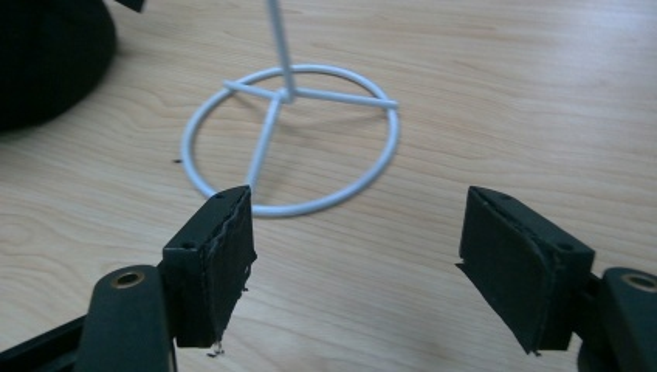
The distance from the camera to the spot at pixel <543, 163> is 7.1 inches.
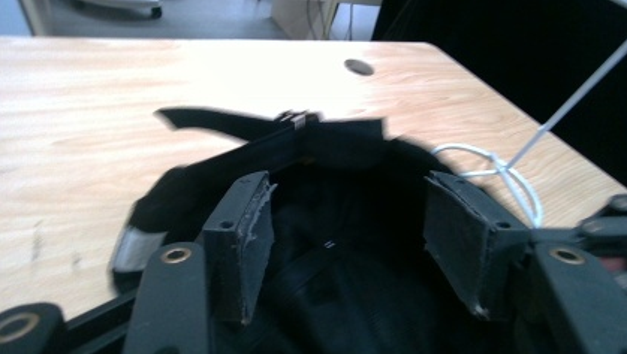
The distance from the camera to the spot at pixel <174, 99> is 13.3 inches.
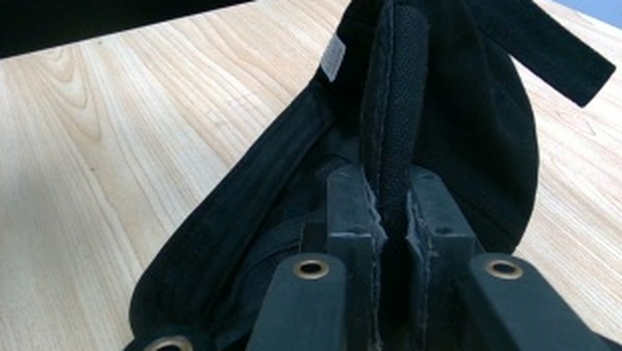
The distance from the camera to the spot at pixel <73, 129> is 11.4 inches.
